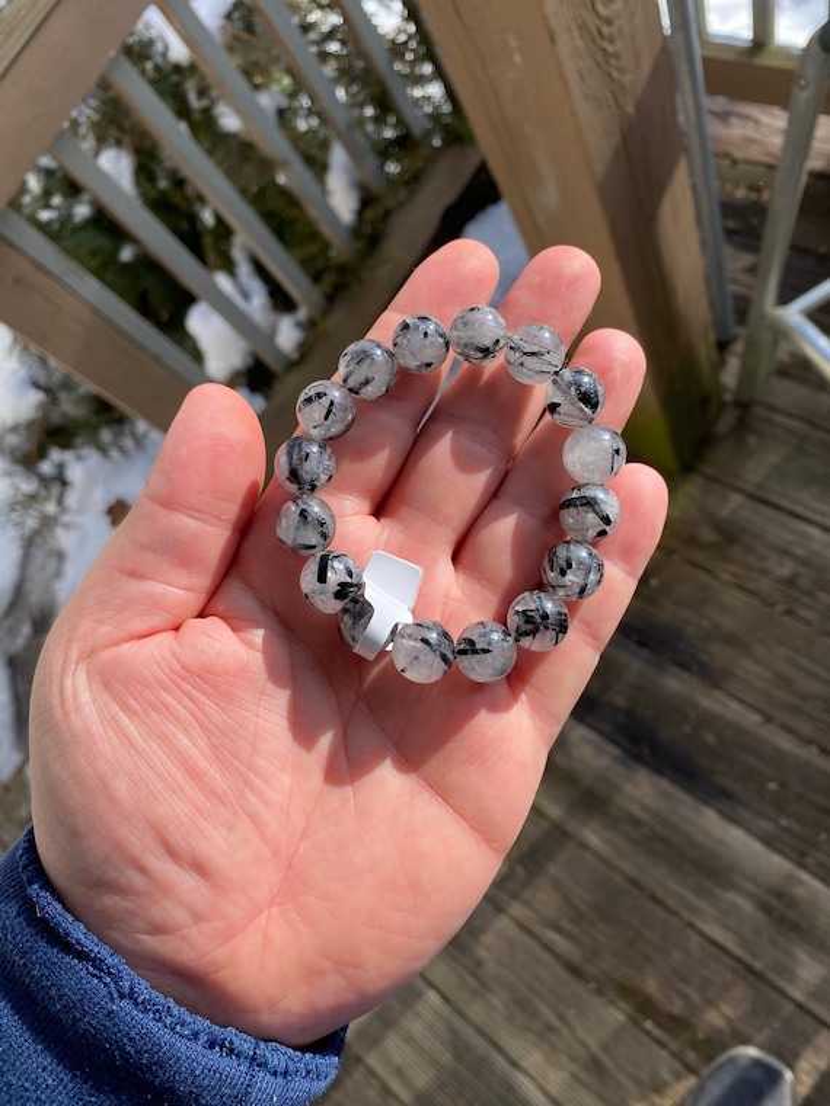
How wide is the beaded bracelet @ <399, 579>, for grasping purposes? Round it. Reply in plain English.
roughly 8 centimetres
